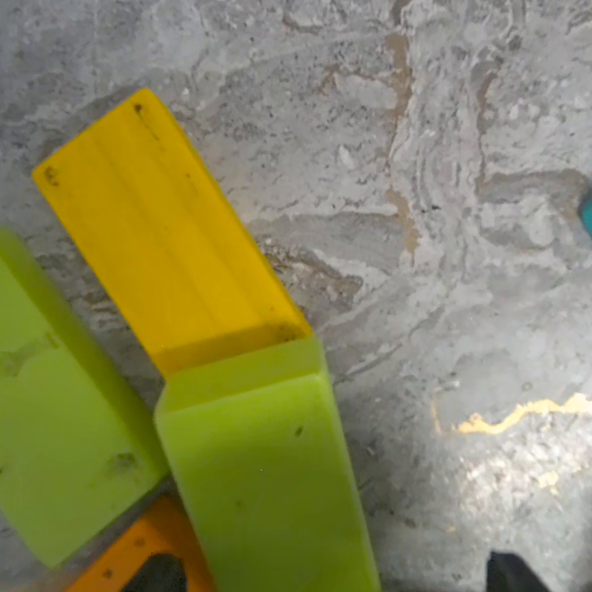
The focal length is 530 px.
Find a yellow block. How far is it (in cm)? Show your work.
Position in the image: (161, 237)
Endpoints: (106, 290), (231, 208)
Size in pixels = sqrt((231 - 106)**2 + (290 - 208)**2) = 149 px
Actual size ~ 3.0 cm
Depth = focal length * actual size / size in pixels = 530 * 3.0 / 149 = 10.7 cm
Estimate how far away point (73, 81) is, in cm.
11.9
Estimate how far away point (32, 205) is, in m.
0.120
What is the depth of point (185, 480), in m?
0.098
